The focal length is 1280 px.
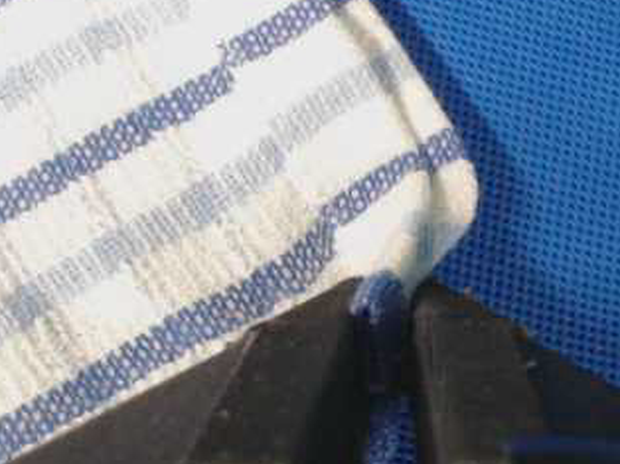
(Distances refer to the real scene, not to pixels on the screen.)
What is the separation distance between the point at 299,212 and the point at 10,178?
0.129ft

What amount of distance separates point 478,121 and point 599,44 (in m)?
0.021

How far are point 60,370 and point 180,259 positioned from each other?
23 mm

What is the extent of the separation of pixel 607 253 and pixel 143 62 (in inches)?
2.71

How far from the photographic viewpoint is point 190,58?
0.179m

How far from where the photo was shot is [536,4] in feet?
0.597

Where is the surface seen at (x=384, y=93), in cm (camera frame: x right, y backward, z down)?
(1.0, -17.3, -1.9)

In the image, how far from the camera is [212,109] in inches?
6.97

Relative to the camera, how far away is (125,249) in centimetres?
17.2

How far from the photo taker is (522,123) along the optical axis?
0.178m

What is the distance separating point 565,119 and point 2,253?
0.258ft

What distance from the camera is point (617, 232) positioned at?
175 mm

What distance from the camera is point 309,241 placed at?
18.2 cm

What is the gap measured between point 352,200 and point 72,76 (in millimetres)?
42

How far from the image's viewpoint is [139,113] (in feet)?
0.580

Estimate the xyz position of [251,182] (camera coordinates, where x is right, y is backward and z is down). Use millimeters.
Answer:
(-8, -178, -7)

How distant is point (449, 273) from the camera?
0.178 metres

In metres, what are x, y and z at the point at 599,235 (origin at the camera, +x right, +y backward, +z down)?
(0.040, -0.175, 0.001)
